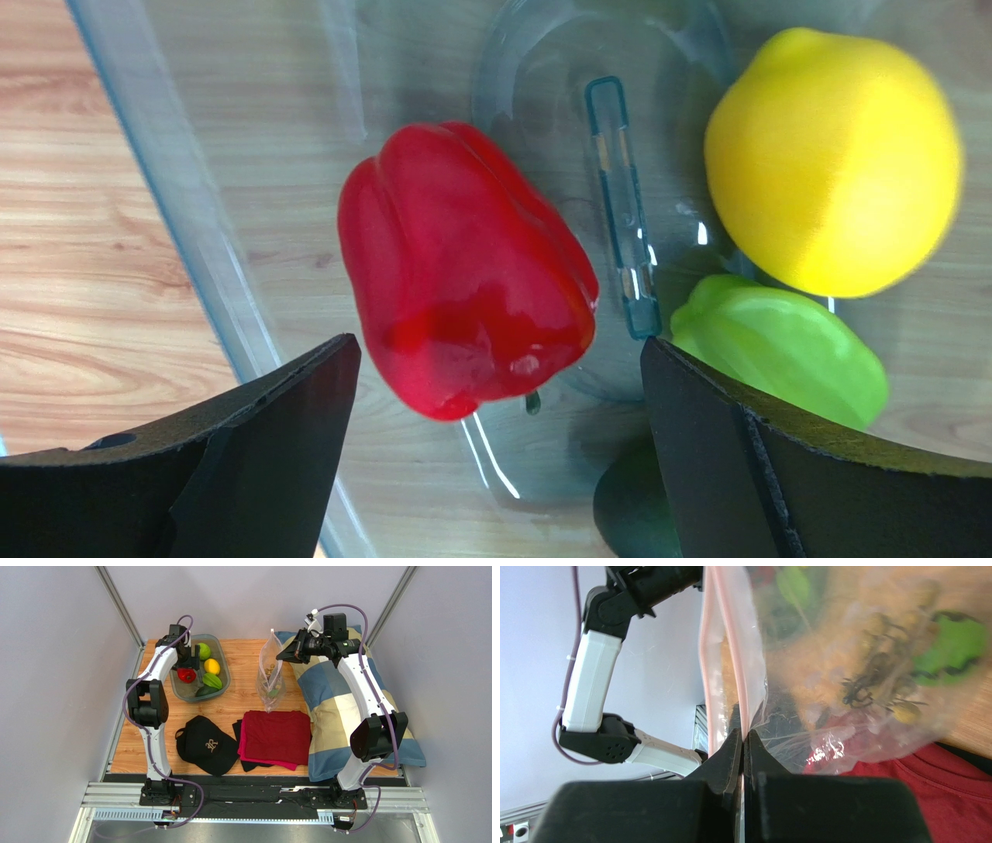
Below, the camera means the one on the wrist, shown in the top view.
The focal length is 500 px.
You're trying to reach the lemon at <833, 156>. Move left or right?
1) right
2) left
1
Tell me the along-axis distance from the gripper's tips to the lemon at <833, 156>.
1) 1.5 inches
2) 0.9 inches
1
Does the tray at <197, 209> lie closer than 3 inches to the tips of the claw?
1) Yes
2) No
2
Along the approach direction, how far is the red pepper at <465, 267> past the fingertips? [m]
0.005 meters
